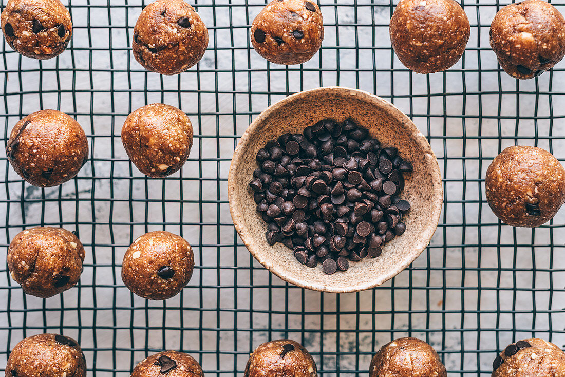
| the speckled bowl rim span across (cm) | 10.1 |
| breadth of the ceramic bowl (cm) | 10.4 |
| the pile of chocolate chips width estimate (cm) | 7.6 |
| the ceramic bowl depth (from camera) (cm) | 36.6 |
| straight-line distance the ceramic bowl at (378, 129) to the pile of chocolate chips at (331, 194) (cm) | 4.1 |
